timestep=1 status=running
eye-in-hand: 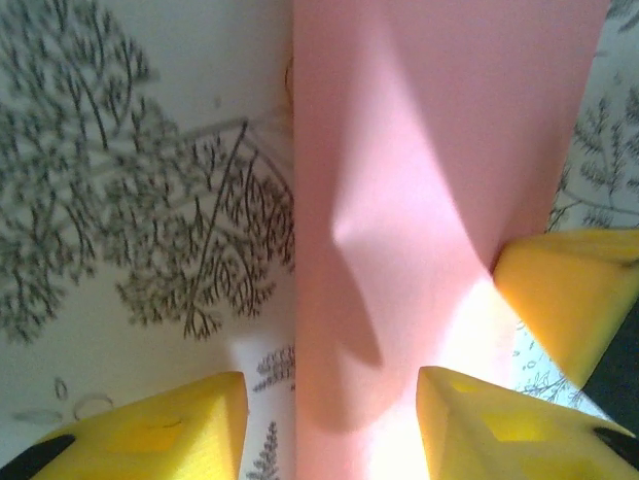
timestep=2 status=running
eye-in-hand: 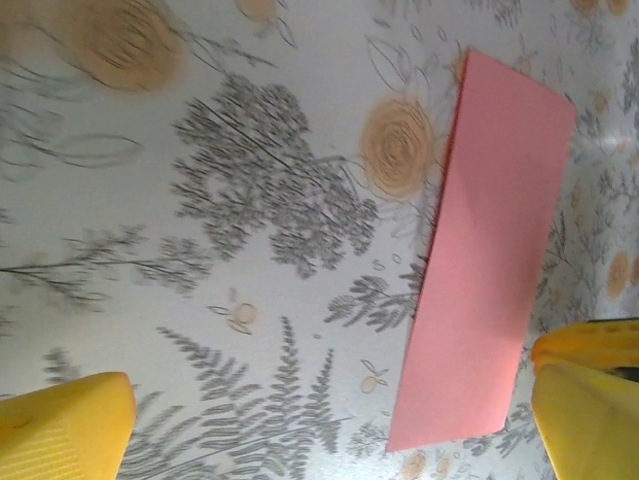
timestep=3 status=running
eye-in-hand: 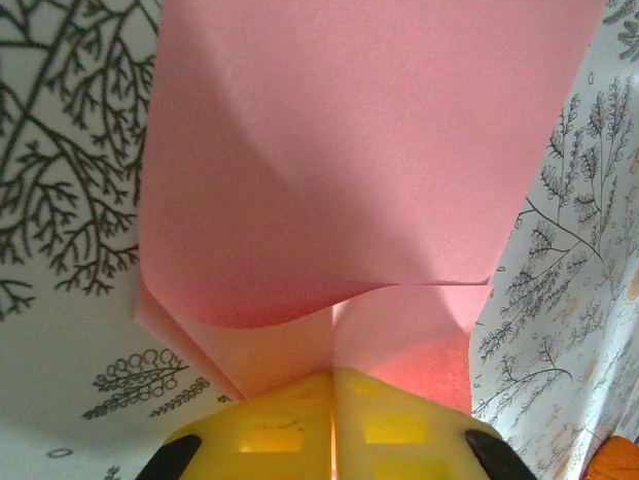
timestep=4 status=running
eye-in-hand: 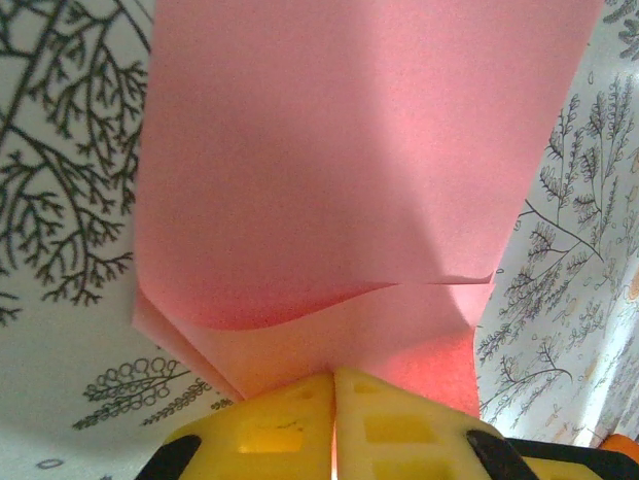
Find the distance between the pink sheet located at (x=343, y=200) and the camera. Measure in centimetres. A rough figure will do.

Approx. 7 cm

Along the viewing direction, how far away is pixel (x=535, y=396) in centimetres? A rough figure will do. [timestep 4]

Approx. 19 cm

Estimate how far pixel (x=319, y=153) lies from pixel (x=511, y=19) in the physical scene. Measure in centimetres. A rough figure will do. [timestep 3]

Approx. 5 cm

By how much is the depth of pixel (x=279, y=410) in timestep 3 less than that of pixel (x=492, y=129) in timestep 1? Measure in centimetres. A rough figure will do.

4 cm

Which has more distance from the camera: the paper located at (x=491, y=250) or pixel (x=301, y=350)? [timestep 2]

The paper located at (x=491, y=250)

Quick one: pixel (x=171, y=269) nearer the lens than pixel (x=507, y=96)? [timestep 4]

Yes

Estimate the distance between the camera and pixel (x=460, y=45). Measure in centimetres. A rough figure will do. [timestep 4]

Approx. 8 cm

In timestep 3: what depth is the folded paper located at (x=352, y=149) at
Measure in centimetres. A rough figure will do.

Approx. 7 cm

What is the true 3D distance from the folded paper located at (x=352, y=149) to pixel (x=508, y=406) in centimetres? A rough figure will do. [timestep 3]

Approx. 16 cm

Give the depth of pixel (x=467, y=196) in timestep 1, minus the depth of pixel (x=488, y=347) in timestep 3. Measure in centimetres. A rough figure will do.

-3 cm

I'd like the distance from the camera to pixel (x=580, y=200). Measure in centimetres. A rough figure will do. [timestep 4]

Approx. 14 cm

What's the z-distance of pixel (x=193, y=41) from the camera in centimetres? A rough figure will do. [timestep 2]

Approx. 12 cm

